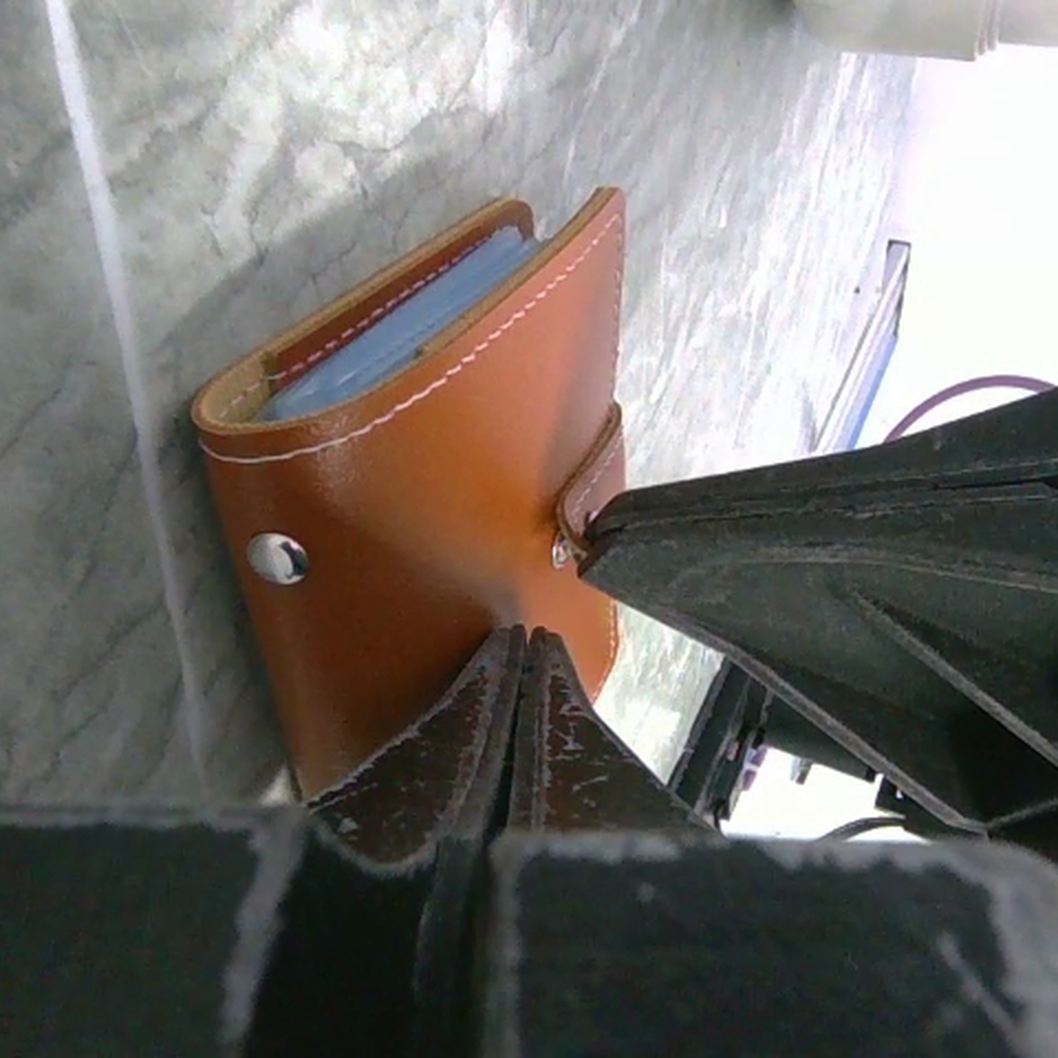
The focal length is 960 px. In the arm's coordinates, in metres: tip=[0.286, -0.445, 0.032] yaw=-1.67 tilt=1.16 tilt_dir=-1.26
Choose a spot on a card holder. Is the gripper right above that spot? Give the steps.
Card holder: pixel (415, 474)
Spot straight below the gripper: (419, 614)
Error right in the picture ≈ -0.025 m
Error up in the picture ≈ 0.041 m
Picture right, in the arm's axes = (cos(yaw), sin(yaw)) = (cos(-1.67), sin(-1.67)) = (-0.099, -0.995)
Picture up, in the arm's axes = (-sin(yaw), cos(yaw)) = (0.995, -0.099)
Move = error right × picture right + error up × picture up = -0.025 × (-0.099, -0.995) + 0.041 × (0.995, -0.099) = (0.043, 0.021) m
New position = tip + move = (0.286, -0.445) + (0.043, 0.021) = (0.329, -0.424) m
Length of the move = √(0.043² + 0.021²) = 0.048 m
Lined up (within 0.02 m)? 0.048 ≥ 0.02, so no
